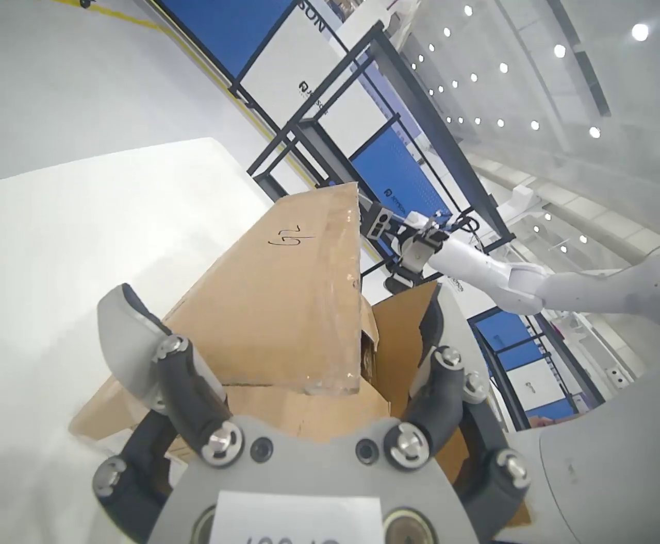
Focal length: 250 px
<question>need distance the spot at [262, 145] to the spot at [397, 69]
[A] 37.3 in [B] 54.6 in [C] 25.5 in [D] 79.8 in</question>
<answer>[D]</answer>
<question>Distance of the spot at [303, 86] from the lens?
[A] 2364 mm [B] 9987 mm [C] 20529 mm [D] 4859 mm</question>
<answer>[A]</answer>
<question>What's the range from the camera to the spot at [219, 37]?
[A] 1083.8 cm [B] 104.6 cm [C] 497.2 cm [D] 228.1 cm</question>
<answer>[D]</answer>
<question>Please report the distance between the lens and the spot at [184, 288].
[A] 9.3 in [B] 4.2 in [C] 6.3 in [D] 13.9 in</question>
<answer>[D]</answer>
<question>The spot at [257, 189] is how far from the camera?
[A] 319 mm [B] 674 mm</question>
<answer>[B]</answer>
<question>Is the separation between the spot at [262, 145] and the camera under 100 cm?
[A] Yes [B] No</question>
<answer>[B]</answer>
